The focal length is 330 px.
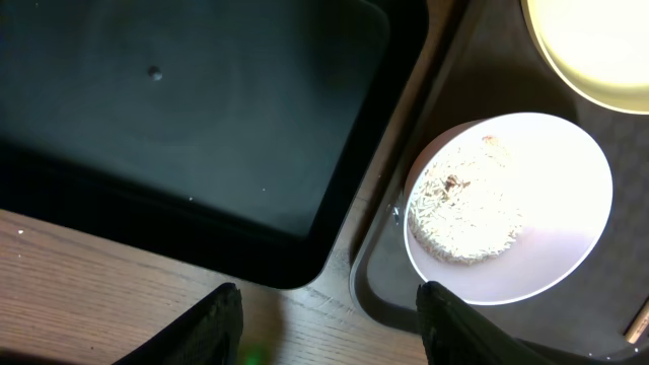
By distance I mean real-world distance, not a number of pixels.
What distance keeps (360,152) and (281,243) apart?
8.9cm

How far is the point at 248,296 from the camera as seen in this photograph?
0.841ft

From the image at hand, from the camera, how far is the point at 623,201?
0.240 metres

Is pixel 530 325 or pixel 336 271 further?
pixel 530 325

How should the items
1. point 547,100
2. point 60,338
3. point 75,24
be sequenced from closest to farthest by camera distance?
1. point 75,24
2. point 547,100
3. point 60,338

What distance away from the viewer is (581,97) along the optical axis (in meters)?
0.214

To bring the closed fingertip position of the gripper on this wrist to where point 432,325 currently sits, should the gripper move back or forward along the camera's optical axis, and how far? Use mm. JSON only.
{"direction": "back", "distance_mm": 19}

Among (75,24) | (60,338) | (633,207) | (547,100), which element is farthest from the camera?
(60,338)

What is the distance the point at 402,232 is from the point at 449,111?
0.091 metres

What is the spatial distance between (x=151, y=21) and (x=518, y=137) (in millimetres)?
236

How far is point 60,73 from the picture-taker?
0.645ft

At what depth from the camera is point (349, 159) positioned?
216 millimetres

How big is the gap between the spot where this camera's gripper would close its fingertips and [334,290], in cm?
17.1

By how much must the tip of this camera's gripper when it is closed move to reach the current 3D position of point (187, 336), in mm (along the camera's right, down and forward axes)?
(-28, -3, -29)

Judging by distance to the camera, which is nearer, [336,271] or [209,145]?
[209,145]

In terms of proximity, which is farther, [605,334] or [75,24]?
[605,334]

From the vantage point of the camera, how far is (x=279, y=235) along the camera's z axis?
0.781ft

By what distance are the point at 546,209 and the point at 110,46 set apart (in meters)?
0.296

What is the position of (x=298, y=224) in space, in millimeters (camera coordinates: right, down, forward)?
(-20, 29, 236)

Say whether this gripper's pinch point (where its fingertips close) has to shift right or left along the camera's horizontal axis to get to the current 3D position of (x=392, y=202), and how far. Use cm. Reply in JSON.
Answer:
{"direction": "right", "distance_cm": 4.7}

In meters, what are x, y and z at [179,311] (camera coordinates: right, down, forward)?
(-0.116, 0.101, 0.258)

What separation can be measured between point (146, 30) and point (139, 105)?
4.5 cm

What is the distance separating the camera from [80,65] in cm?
19.5

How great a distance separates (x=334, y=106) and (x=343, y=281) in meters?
0.133

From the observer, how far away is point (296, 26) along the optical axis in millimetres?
193

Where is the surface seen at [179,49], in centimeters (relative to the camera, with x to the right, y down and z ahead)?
(-8.7, -8.0, 19.5)

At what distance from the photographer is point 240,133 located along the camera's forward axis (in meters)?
0.213
